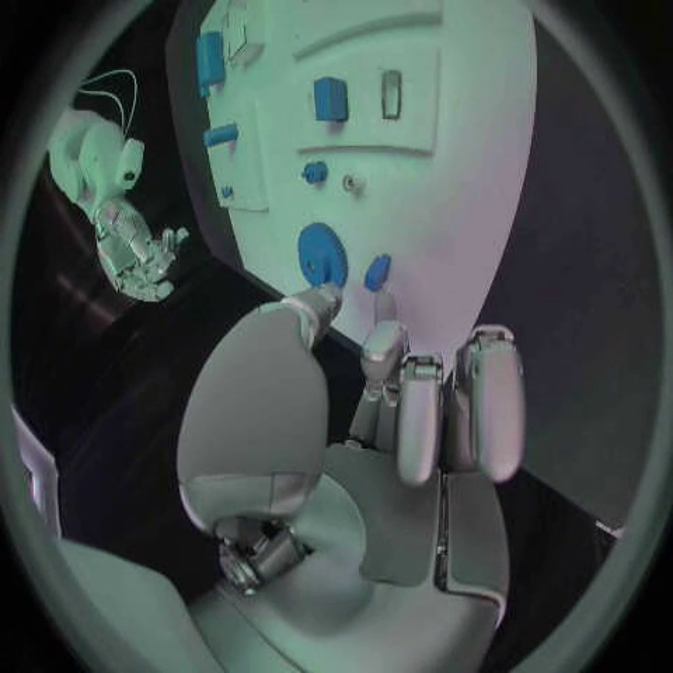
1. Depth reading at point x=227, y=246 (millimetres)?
379
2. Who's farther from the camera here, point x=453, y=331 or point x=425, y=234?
point x=453, y=331
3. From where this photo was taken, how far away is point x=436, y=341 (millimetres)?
162
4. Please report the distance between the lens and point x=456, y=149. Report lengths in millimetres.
78
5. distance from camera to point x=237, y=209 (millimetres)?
265
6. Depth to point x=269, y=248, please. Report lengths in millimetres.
262
